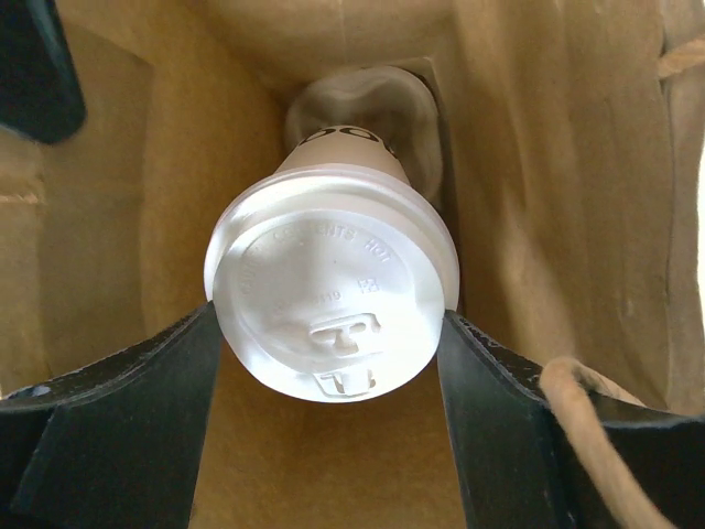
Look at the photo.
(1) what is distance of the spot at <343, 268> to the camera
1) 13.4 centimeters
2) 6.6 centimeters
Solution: 1)
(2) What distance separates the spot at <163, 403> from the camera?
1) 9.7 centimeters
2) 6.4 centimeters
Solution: 1)
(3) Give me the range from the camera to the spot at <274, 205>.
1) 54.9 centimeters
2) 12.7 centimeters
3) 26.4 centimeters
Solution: 2)
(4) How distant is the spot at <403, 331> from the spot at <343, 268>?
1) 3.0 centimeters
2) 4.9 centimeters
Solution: 1)
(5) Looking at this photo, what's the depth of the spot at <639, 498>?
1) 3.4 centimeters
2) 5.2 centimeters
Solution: 2)
